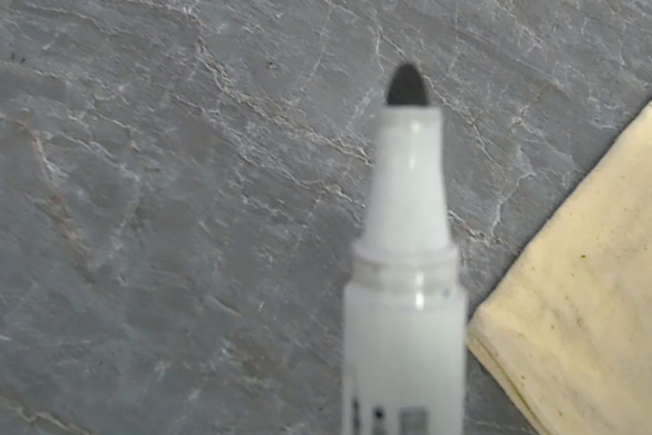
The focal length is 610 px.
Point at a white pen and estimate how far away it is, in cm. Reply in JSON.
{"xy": [400, 297], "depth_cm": 6.3}
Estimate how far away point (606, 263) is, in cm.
25.5
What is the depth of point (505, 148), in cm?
26.9
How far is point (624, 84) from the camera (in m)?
0.318
